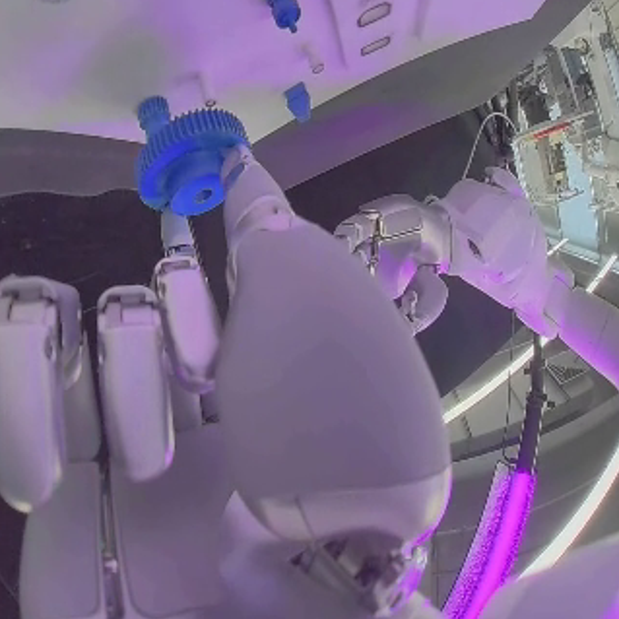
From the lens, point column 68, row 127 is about 10cm away.
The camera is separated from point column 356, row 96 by 27cm.
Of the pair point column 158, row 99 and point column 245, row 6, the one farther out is point column 158, row 99.
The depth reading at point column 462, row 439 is 288cm.
